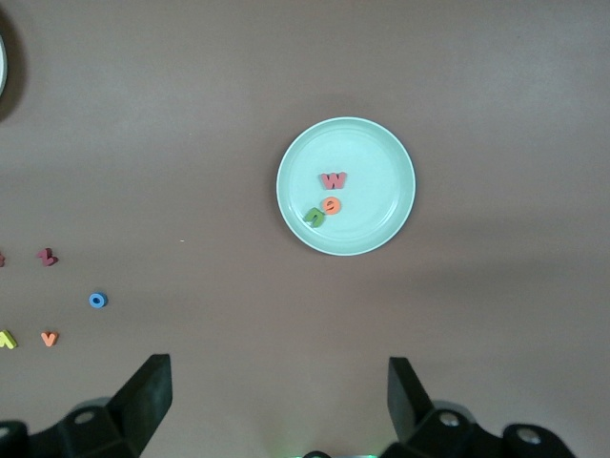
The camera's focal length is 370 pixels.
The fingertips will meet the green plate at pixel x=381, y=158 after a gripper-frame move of 122 mm to the right, 120 mm up and 388 mm forward.
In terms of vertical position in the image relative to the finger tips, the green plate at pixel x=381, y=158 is further up.
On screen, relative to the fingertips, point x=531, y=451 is lower.
